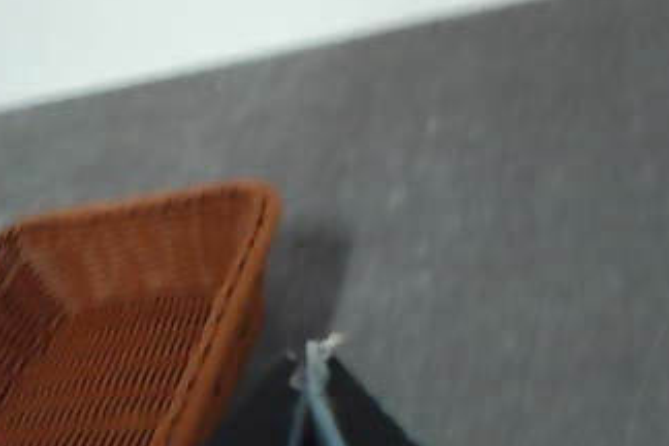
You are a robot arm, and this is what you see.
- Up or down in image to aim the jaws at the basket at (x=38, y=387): down
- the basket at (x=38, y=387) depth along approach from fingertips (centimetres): 32.3
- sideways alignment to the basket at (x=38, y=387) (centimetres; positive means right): -15.3
